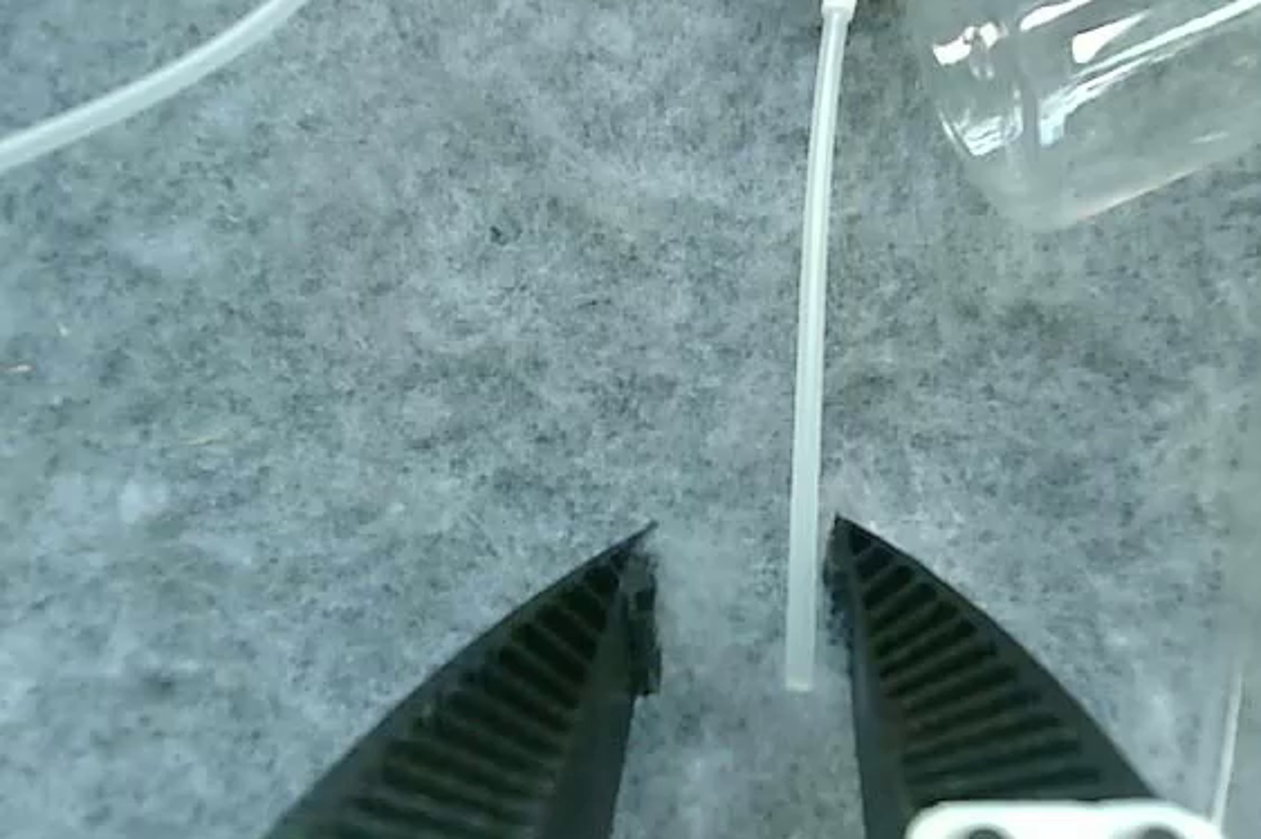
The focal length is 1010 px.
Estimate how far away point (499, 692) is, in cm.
9.9
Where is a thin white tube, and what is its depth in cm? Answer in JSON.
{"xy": [804, 541], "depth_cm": 13.2}
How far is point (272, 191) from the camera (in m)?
0.141
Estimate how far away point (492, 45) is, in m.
0.141
